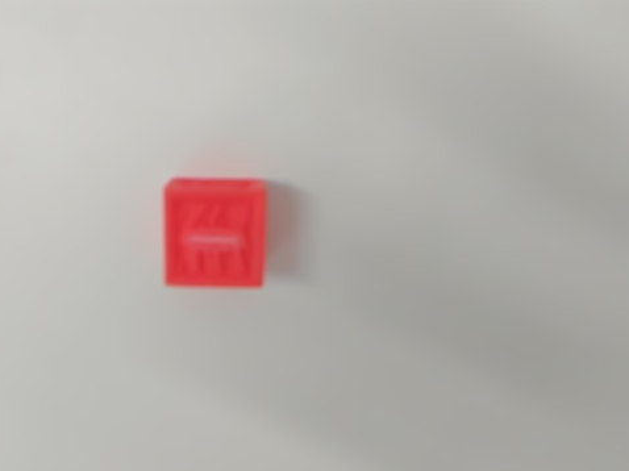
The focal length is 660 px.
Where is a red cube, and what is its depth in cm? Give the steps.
Position in the image: (213, 216)
Edge pixels: (165, 232), (265, 232)
Size in pixels = 265 − 165 = 100 px
True size ≈ 5.3 cm
Distance = focal length × true size / size in pixels = 660 × 5.3 / 100 = 35.0 cm
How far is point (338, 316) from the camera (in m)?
0.417
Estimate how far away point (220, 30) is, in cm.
37.2
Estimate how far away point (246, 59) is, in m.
0.376
